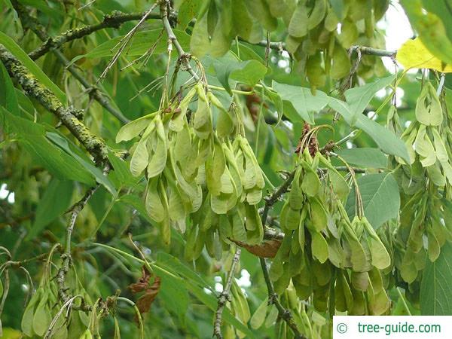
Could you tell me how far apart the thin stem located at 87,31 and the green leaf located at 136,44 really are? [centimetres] 10 centimetres or so.
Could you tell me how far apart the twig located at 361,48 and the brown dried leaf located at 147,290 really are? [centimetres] 22 centimetres or so.
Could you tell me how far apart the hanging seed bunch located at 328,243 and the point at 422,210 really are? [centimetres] 8 centimetres or so.
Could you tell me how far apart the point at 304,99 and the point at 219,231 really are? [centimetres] 9 centimetres or so.
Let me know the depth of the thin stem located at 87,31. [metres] 0.87 metres from the camera.
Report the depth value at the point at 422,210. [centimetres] Close to 73 centimetres.
